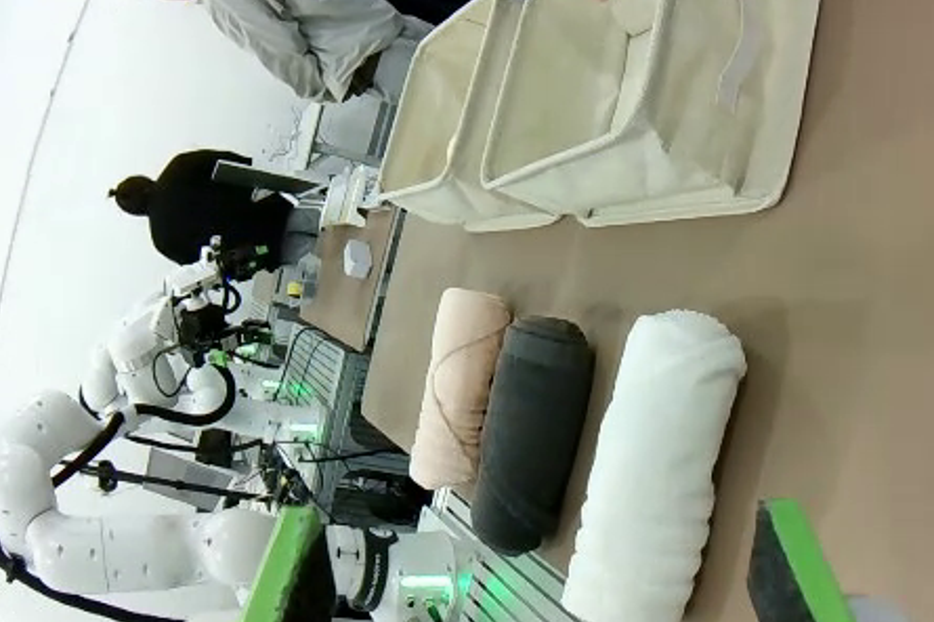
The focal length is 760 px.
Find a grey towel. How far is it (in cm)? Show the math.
Pixel: (529, 429)
Edges: (508, 556), (555, 319)
Size in the image = sqrt((555 - 508)**2 + (556 - 319)**2) = 242 px
True size ~ 21.1 cm
Depth = focal length * true size / size in the image = 760 * 21.1 / 242 = 66.3 cm
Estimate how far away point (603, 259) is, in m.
0.70
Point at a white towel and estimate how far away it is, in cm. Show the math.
Pixel: (653, 465)
Edges: (594, 458), (712, 485)
Size in the image = sqrt((712 - 594)**2 + (485 - 458)**2) = 121 px
True size ~ 8.0 cm
Depth = focal length * true size / size in the image = 760 * 8.0 / 121 = 50.2 cm
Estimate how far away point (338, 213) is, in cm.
250.4
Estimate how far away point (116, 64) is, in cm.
427.4
